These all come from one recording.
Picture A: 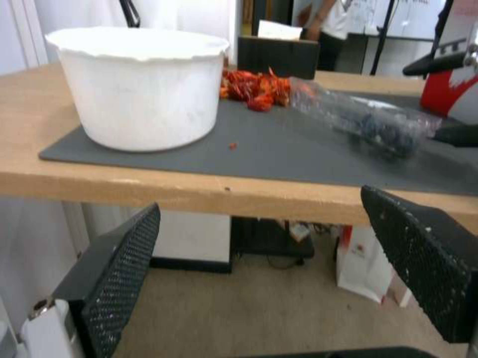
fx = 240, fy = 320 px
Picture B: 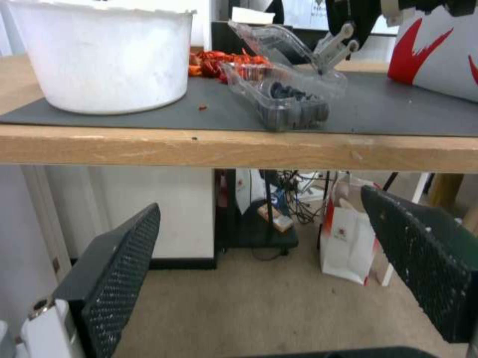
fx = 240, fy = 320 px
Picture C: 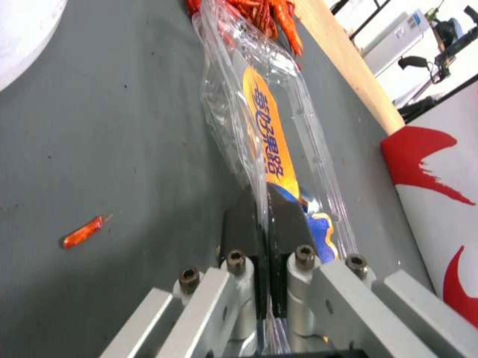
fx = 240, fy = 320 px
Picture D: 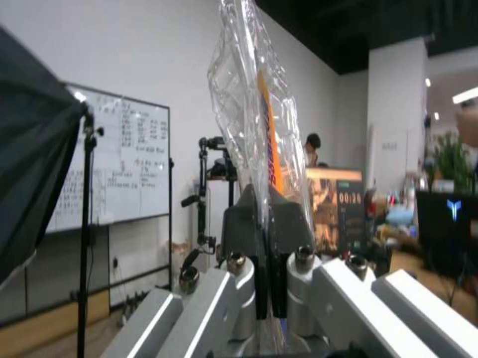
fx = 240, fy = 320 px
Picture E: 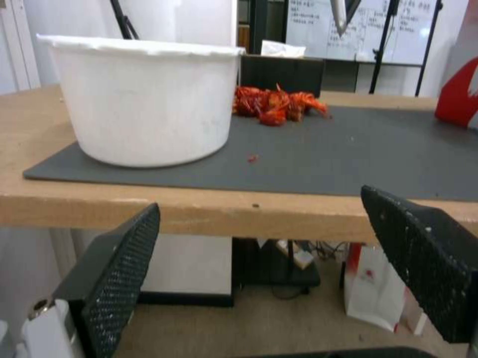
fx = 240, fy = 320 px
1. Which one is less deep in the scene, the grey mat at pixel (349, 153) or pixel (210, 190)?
Pixel (210, 190).
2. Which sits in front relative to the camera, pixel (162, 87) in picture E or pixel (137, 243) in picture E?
Pixel (137, 243) in picture E.
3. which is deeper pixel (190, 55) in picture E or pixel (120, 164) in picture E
Pixel (120, 164) in picture E.
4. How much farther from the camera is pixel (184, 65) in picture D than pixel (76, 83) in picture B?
2115 mm.
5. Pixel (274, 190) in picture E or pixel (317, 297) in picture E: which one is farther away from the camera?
Pixel (317, 297) in picture E.
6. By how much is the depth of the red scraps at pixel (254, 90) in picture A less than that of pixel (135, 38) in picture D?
1516 mm.
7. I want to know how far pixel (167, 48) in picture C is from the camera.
155 mm.
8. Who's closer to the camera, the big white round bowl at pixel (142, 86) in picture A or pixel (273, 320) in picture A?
The big white round bowl at pixel (142, 86) in picture A.
